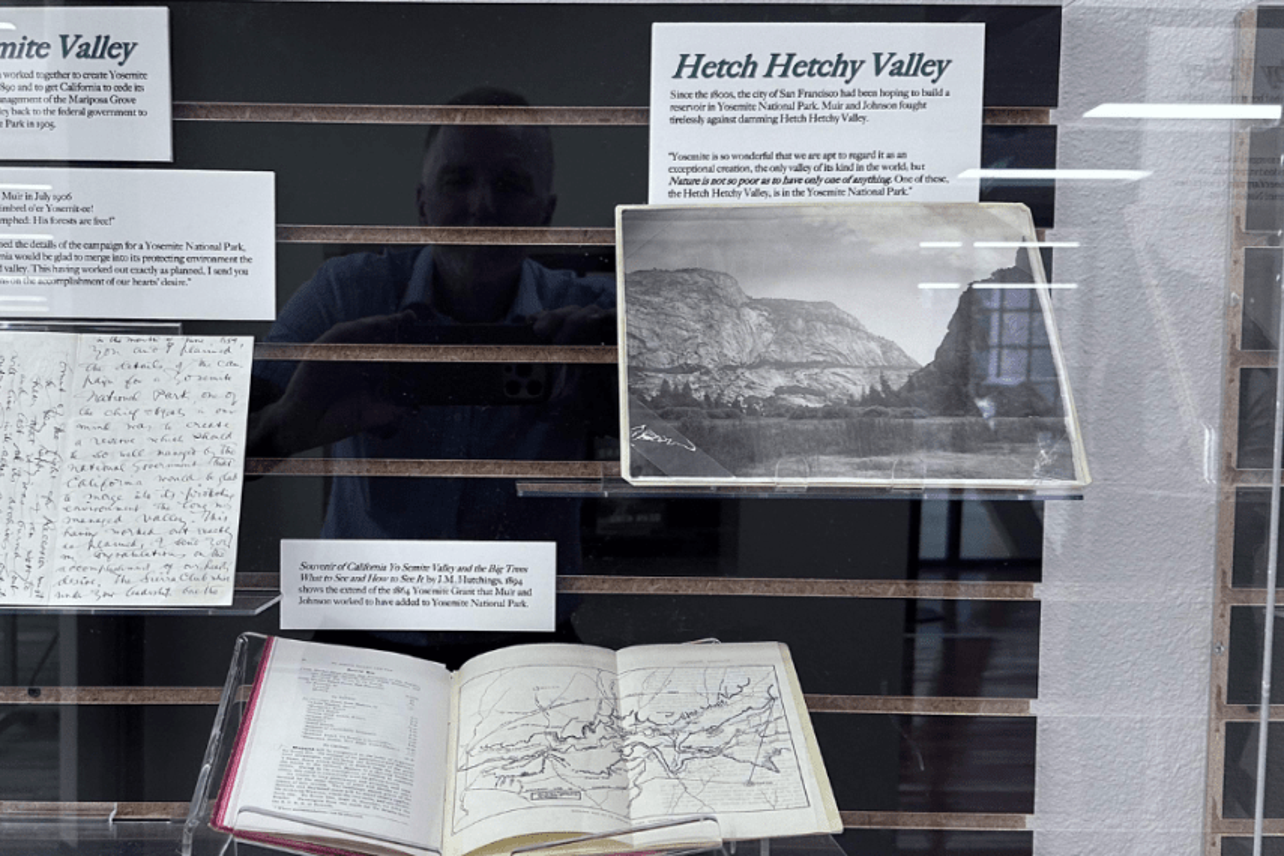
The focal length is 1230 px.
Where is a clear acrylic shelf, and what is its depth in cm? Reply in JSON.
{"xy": [774, 491], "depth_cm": 65.6}
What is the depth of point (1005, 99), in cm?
69.3
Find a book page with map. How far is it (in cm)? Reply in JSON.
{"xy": [720, 739], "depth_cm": 65.8}
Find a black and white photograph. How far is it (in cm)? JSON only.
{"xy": [841, 346], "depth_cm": 67.3}
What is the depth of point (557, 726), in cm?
65.5
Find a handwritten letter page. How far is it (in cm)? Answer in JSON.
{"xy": [62, 470], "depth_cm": 67.3}
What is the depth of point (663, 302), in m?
0.69
